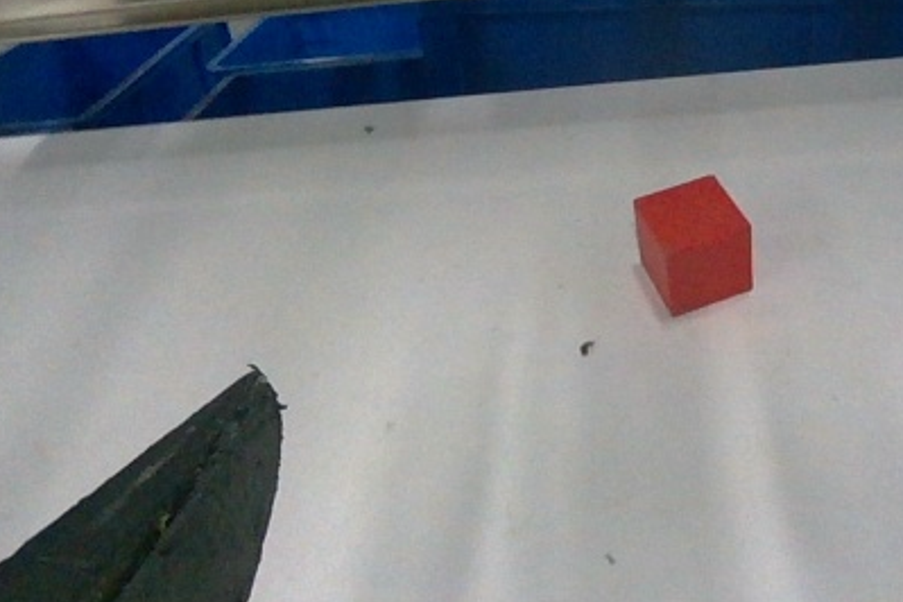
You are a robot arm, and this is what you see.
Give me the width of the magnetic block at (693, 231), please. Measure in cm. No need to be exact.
Approx. 5 cm
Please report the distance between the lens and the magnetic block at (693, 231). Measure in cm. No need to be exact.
Approx. 34 cm
